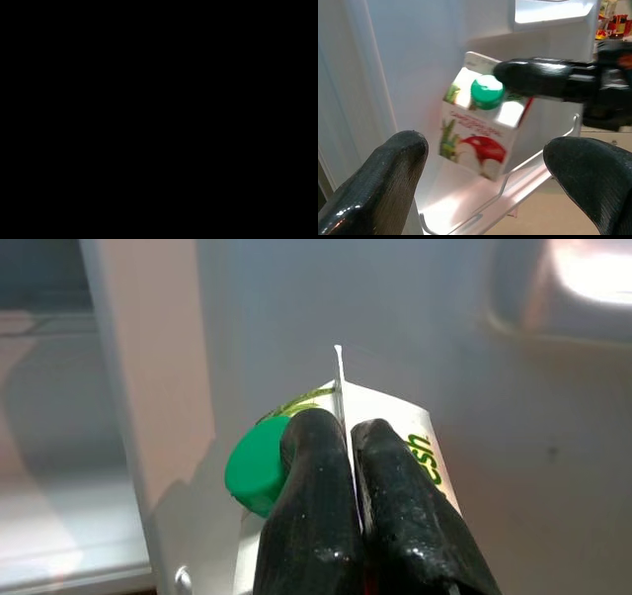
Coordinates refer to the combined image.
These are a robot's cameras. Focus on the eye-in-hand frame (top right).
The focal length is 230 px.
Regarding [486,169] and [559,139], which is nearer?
[559,139]

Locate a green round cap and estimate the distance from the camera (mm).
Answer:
(487, 93), 194 mm

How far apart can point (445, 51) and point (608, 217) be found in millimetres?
196

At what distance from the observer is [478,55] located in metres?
0.20

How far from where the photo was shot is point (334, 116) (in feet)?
0.59

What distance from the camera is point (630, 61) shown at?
0.468 ft

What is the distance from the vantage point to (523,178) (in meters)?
0.32

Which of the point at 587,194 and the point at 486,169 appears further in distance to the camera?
the point at 486,169

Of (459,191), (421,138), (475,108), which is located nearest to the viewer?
(421,138)

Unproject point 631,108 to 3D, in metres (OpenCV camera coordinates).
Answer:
(0.102, -0.006, 0.147)

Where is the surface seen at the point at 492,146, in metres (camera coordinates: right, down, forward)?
(0.016, 0.026, 0.208)

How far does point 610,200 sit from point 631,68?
11.2 cm

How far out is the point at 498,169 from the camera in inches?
8.50

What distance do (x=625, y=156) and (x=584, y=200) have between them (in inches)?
0.90

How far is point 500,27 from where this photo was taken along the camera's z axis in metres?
0.23

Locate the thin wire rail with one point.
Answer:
[494, 199]

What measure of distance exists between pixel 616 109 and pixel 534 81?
2.30 inches

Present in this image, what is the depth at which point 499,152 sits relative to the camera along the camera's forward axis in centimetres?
20.7

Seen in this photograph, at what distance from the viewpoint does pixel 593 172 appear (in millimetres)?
74
